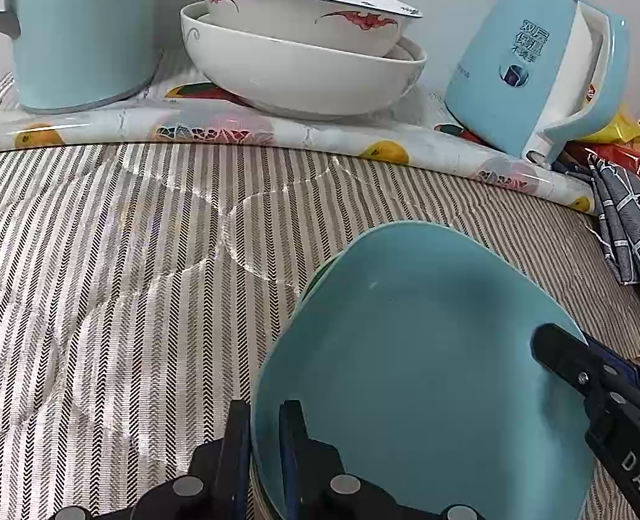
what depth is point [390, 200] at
25.7cm
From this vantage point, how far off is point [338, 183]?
25.1cm
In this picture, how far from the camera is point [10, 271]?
15.2cm
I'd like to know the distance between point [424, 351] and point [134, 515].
12.8cm
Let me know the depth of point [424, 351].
15.4cm
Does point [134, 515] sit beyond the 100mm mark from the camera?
Nope
